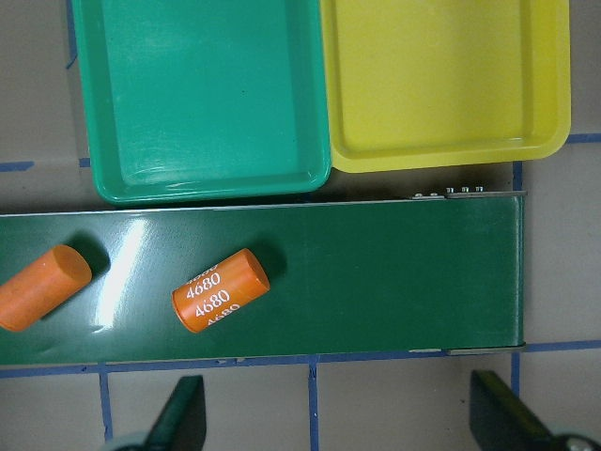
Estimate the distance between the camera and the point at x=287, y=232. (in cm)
42.9 centimeters
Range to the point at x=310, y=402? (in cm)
51.3 centimeters
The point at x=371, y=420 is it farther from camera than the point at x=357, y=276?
Yes
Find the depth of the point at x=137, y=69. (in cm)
47.0 centimeters
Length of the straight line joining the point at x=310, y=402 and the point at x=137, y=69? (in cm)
42.5 centimeters
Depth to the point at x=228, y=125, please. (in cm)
47.7 centimeters
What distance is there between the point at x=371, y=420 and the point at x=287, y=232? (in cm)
26.0 centimeters
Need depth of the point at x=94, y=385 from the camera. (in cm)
50.8 centimeters
